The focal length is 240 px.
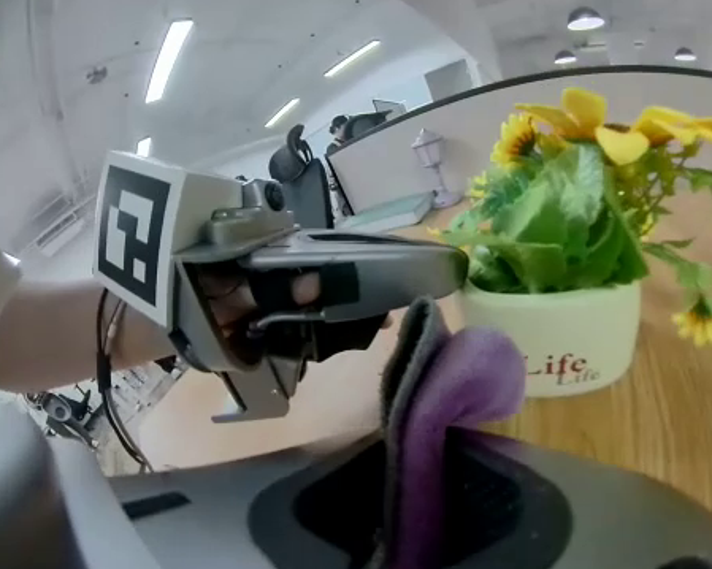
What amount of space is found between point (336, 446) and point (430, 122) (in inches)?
25.82

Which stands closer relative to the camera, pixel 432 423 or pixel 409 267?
pixel 432 423

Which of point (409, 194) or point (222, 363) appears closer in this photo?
point (222, 363)

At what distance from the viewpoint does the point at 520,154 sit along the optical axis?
9.5cm

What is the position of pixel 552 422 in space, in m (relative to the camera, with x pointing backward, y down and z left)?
(-0.096, 0.082, -0.113)

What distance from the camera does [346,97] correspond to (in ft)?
14.59

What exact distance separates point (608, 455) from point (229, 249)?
0.21 meters

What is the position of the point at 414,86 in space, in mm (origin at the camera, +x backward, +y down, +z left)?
(-3792, -3802, -902)

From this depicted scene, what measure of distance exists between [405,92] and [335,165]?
4715 millimetres

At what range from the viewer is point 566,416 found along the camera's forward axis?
9.3 cm

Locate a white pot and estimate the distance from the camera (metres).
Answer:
[560, 333], 0.089 metres

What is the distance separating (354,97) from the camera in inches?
172.96

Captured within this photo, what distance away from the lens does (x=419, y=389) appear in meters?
0.08

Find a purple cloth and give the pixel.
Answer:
[460, 381]

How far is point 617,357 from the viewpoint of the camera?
0.263ft

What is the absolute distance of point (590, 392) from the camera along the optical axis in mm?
93

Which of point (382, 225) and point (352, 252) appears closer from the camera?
point (352, 252)

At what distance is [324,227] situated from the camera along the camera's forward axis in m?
0.83

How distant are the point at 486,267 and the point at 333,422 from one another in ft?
0.55
